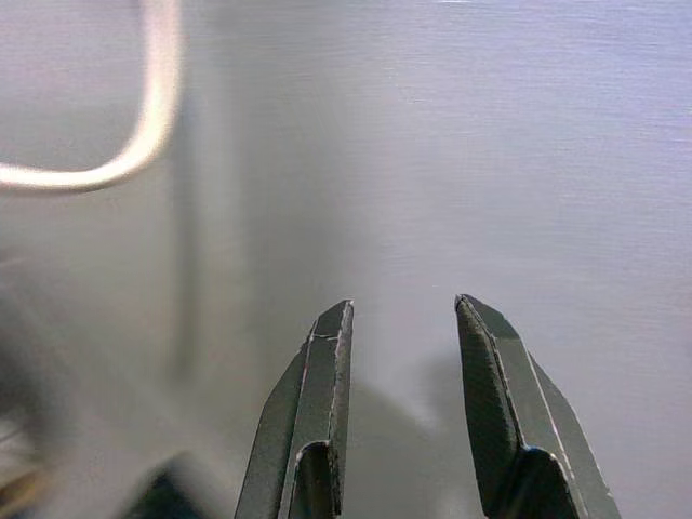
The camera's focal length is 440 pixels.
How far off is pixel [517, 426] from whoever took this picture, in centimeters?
~7.1 centimeters
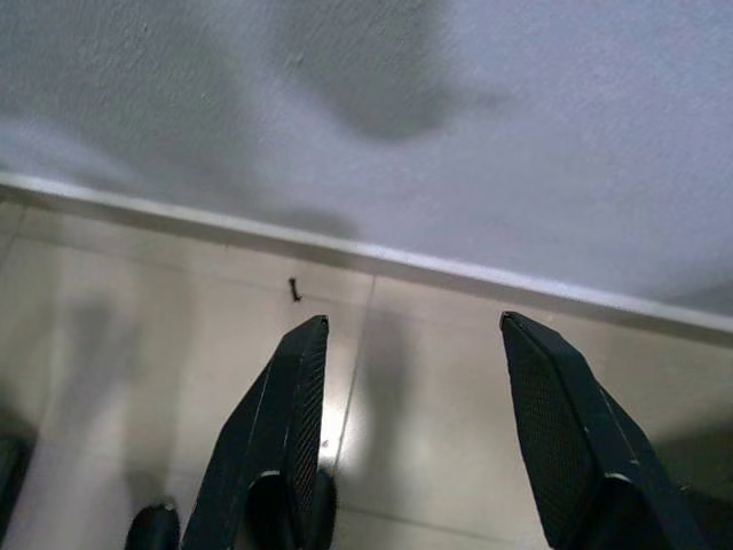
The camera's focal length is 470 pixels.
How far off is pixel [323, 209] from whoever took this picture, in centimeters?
~54.4 centimeters
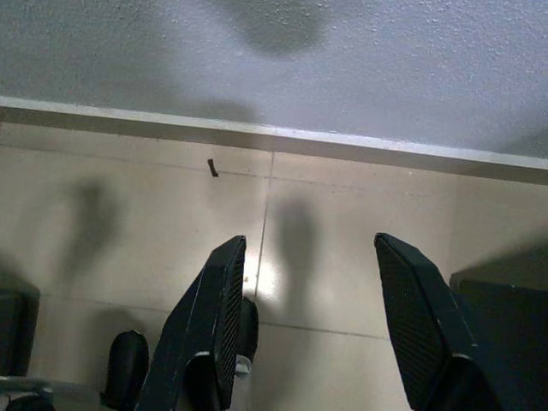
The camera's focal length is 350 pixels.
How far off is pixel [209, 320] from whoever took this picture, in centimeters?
~7.4 centimeters
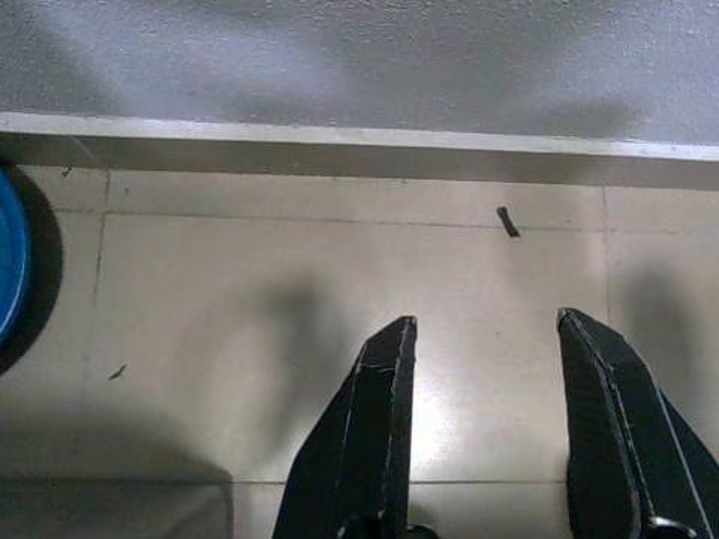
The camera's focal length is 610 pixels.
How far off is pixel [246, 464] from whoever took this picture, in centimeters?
~65.9 centimeters
